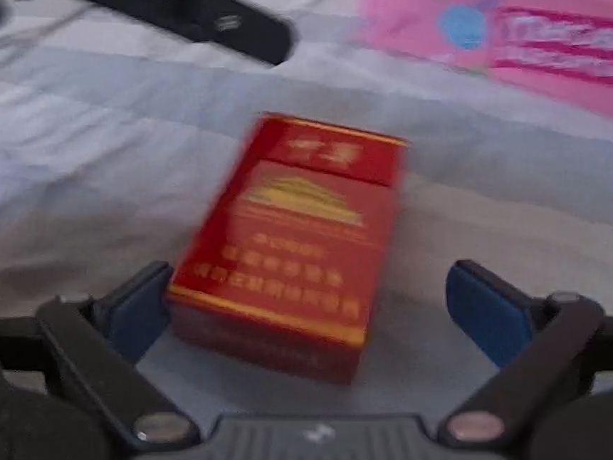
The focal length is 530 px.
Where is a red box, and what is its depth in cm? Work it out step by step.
Position in the image: (297, 233)
Endpoints: (203, 222), (383, 264)
Size in pixels = sqrt((383 - 203)^2 + (264 - 222)^2) = 185 px
True size: about 4.8 cm
Depth = focal length * true size / size in pixels = 530 * 4.8 / 185 = 13.8 cm
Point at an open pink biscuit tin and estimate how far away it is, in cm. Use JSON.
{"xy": [590, 54], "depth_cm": 24.1}
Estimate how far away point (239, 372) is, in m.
0.132
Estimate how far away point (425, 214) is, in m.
0.190
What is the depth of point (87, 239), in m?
0.180
